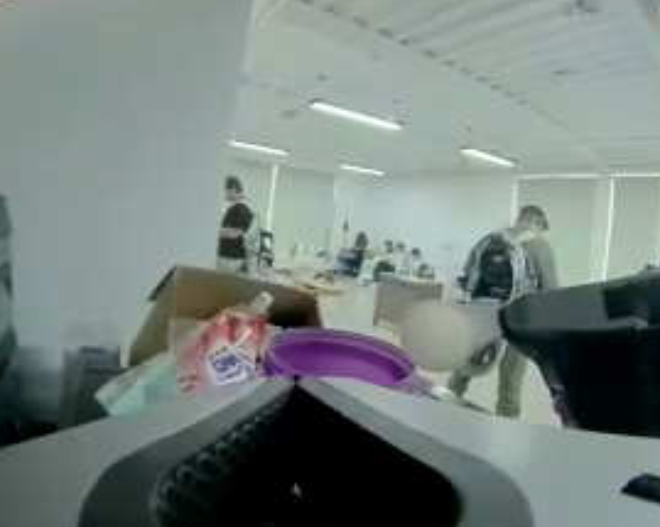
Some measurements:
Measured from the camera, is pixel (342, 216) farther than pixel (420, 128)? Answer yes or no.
yes
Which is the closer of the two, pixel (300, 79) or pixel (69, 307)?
pixel (69, 307)
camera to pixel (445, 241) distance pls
16.2 ft
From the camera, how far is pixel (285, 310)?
4.5 ft
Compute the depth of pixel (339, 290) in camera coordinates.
17.0 ft
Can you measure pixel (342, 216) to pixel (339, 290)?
3.4 ft
